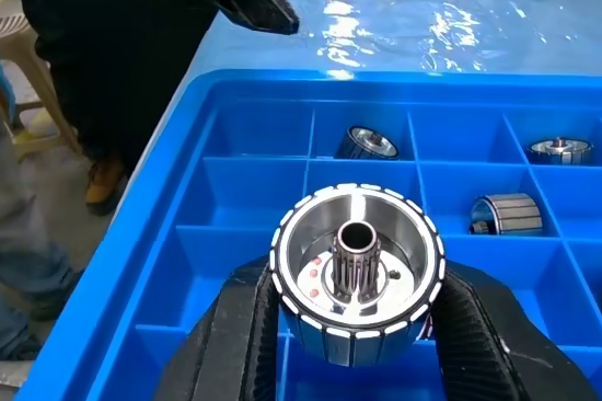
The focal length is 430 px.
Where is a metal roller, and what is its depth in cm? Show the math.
Pixel: (357, 272)
Endpoints: (333, 188), (389, 358)
Span in the image = sqrt((389 - 333)^2 + (358 - 188)^2) = 179 px
True span: about 3.6 cm
Distance from the camera = focal length * true span / span in the image = 430 * 3.6 / 179 = 8.6 cm
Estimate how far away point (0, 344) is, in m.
0.91
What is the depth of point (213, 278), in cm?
19.7
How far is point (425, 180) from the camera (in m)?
0.21
